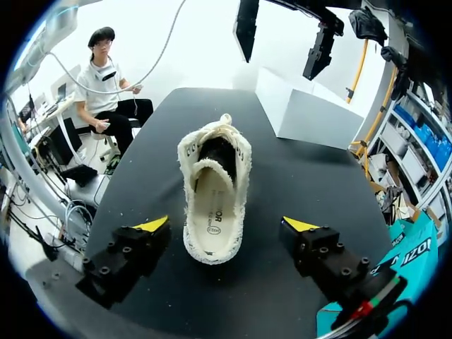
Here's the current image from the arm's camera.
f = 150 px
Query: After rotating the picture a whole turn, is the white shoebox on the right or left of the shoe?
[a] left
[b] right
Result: [b]
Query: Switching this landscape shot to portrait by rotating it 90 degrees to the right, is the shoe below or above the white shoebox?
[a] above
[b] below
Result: [a]
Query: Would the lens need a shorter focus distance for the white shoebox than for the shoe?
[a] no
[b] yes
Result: [a]
